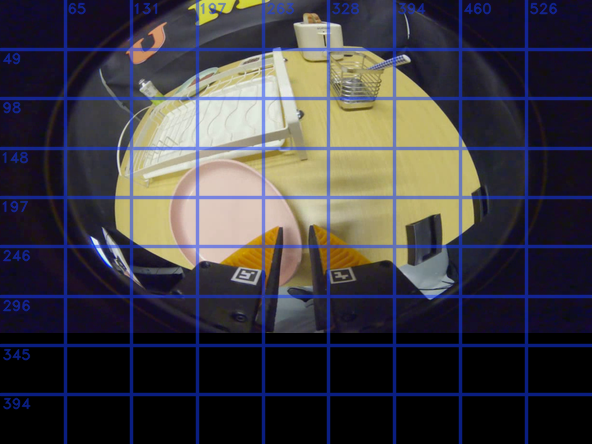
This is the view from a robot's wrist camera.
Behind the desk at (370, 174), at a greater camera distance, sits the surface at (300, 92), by 9 centimeters.
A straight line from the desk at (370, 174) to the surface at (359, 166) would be 2 centimeters long.
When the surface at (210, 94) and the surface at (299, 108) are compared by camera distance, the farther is the surface at (210, 94).
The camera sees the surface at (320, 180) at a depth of 19 centimeters.
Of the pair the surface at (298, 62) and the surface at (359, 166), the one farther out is the surface at (298, 62).
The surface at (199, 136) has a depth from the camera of 27 centimeters.
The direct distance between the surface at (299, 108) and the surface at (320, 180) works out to 15 centimeters.
